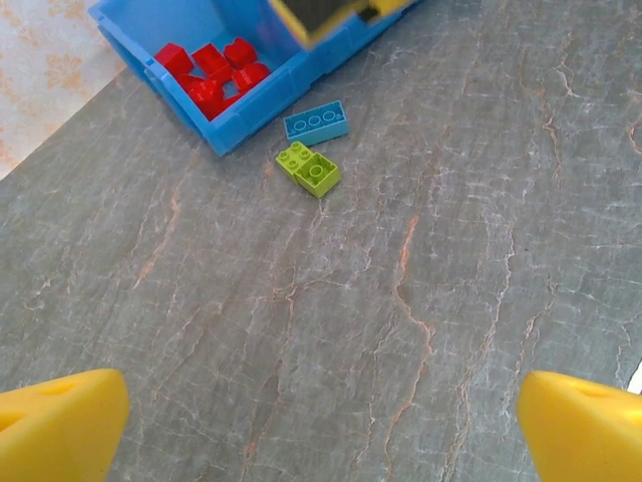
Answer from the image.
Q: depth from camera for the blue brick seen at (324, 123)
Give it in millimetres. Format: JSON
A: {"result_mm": 417}
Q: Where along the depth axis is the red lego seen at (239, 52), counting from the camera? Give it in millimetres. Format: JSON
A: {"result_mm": 501}
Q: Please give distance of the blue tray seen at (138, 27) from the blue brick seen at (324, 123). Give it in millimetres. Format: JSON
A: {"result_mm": 287}
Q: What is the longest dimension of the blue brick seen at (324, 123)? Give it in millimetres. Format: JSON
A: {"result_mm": 66}
